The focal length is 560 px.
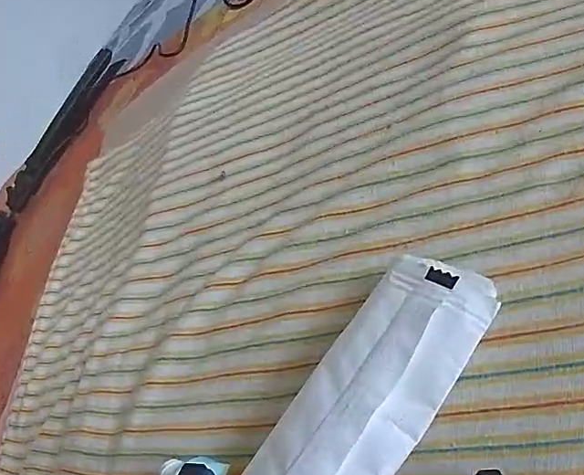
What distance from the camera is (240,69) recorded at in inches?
12.03

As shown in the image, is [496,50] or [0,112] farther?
[0,112]

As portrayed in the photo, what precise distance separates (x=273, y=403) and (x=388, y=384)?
0.053m

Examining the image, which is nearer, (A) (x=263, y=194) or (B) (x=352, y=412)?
(B) (x=352, y=412)

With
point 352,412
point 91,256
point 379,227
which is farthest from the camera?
point 91,256

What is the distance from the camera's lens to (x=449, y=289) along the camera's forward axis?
0.127 m

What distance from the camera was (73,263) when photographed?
1.113ft

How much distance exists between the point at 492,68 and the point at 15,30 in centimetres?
99.0

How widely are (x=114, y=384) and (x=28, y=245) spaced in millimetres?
334

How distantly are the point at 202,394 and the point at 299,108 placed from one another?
129mm

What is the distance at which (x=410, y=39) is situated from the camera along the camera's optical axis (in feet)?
0.716

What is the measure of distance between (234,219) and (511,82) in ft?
0.392

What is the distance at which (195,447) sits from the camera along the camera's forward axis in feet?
0.574

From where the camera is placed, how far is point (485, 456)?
0.113m

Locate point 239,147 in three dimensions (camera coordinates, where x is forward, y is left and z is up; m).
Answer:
(0.257, 0.024, 0.042)

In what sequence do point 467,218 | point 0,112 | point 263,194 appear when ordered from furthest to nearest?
point 0,112 → point 263,194 → point 467,218

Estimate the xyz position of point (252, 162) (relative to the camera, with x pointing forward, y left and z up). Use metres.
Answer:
(0.243, 0.017, 0.033)

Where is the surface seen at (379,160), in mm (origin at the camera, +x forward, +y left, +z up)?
(189, -29, 27)

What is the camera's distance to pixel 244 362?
7.09 inches

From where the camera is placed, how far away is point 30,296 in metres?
0.418

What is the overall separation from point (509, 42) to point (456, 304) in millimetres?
110

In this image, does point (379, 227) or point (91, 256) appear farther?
point (91, 256)

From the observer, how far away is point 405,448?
4.58 inches
